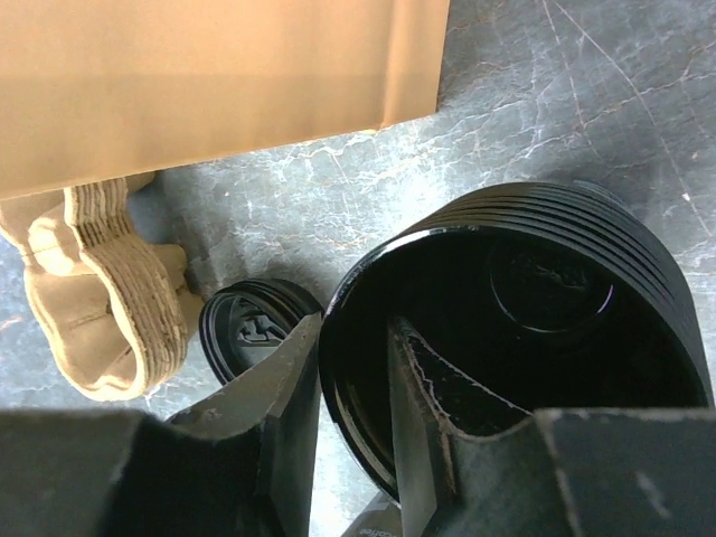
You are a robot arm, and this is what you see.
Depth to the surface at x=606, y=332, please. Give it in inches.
About 6.7 in.
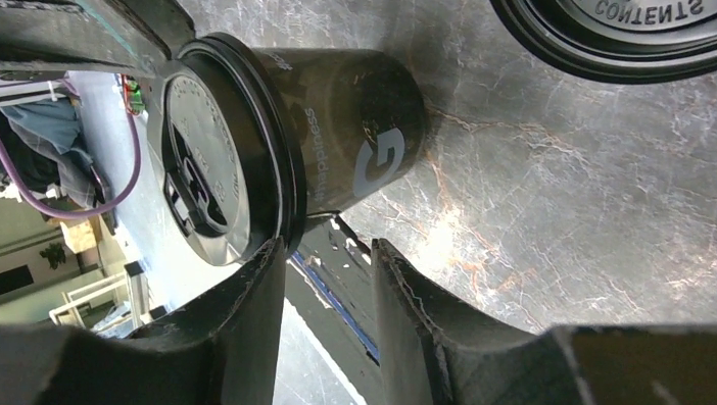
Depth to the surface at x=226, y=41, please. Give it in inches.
About 5.6 in.
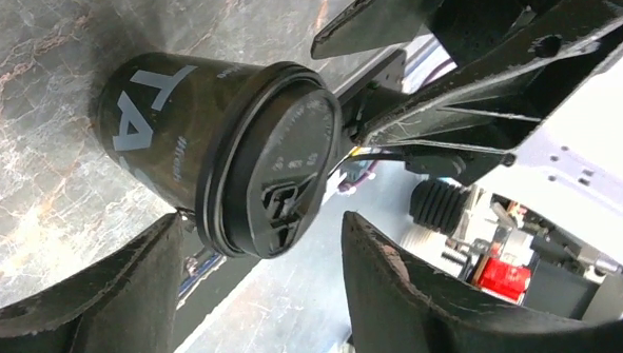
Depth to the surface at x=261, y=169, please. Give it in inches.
About 6.7 in.
